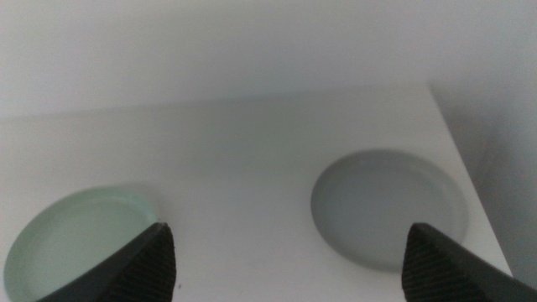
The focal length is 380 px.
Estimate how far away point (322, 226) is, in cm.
47.1
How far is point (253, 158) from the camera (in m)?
0.57
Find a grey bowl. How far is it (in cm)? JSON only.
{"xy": [390, 208], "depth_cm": 47.8}
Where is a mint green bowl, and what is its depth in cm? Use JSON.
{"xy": [80, 239], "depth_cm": 49.8}
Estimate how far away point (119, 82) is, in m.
0.66
